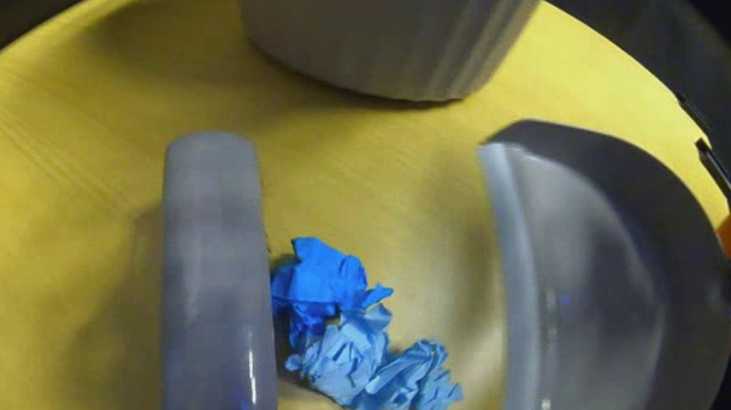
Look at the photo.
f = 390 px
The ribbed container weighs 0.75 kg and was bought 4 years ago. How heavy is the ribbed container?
The ribbed container weighs 0.75 kg.

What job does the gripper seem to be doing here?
It seems to be picking up the crumpled blue pieces from the yellow surface.

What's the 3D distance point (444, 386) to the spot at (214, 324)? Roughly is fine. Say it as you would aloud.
ten centimetres

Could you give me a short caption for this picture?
Two grey gripper jaws sit on either side of crumpled blue pieces on a yellow surface, near a ribbed grey container.

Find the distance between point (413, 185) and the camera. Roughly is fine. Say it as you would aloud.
twenty centimetres

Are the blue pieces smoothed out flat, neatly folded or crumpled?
Crumpled up

